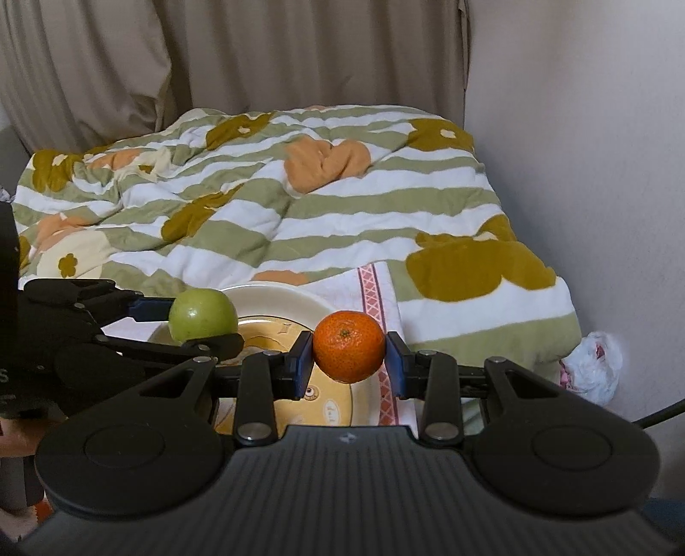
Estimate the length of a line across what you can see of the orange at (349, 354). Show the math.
True size ~ 3.2 cm
Opposite edges: (349, 310), (349, 383)
Apparent size = 383 - 310 = 73 px
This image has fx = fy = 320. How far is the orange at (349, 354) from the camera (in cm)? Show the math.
Depth = focal length * true size / apparent size = 320 * 3.2 / 73 = 14.0 cm
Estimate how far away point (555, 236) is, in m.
0.672
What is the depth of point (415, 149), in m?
0.825
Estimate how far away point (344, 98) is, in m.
1.201
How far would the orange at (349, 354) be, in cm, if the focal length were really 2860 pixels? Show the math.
Depth = focal length * true size / apparent size = 2860 * 3.2 / 73 = 125.4 cm
